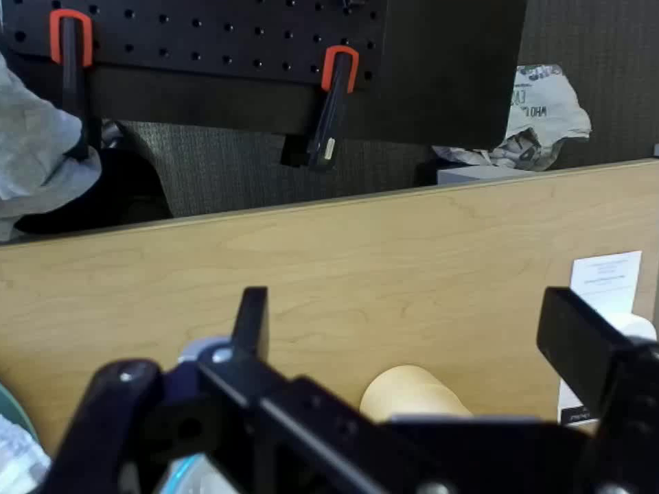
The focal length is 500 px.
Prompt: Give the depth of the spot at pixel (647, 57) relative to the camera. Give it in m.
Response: 1.464 meters

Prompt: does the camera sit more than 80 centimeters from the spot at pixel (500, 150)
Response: Yep

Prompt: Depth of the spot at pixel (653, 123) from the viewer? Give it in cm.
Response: 152.8 centimeters

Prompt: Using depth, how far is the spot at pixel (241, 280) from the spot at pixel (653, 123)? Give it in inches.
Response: 60.7 inches

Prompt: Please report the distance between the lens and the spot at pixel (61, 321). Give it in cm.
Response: 40.7 centimeters

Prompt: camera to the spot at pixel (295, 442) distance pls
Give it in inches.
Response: 3.3 inches

